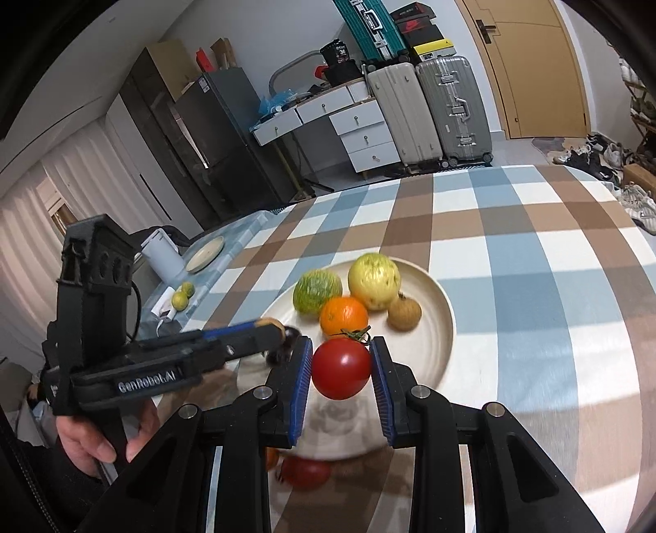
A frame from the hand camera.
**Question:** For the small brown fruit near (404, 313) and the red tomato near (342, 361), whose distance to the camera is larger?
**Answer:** That would be the small brown fruit.

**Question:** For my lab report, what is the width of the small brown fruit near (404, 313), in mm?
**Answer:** Close to 27 mm.

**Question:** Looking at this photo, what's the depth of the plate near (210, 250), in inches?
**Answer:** 36.2 in.

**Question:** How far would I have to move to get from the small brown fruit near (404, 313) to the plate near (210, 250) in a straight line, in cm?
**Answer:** 93.8 cm

